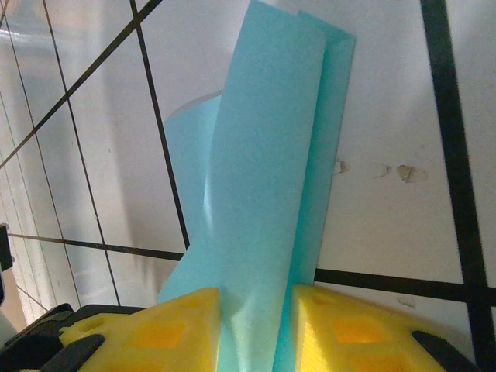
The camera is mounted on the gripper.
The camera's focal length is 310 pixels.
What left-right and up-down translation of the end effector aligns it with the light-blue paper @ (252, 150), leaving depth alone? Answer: left: 0.1 centimeters and up: 4.5 centimeters
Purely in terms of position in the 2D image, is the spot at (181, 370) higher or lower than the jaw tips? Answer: lower
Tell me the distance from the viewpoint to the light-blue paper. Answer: about 8.3 centimeters
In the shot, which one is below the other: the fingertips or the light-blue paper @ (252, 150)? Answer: the fingertips
